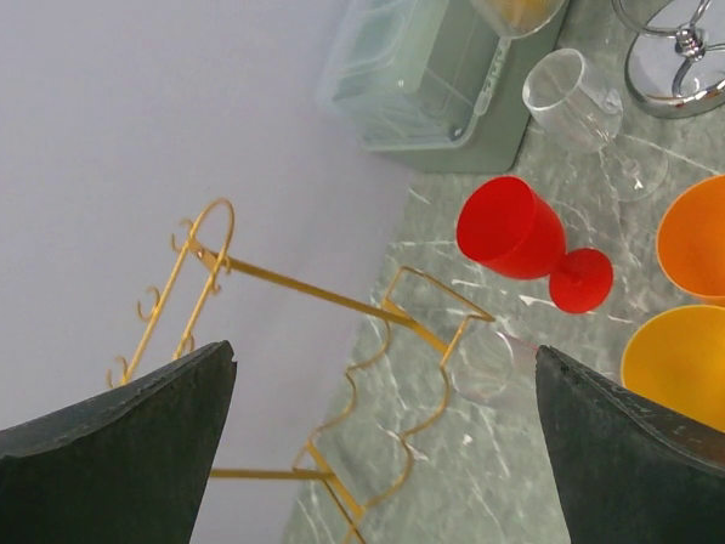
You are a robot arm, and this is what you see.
Input: Do I correct left or right to get aligned with the red goblet near column 496, row 207?
Output: right
Input: How much reach is still needed along the approach axis to get level with the red goblet near column 496, row 207? Use inches. Just the number.
Output: 11.8
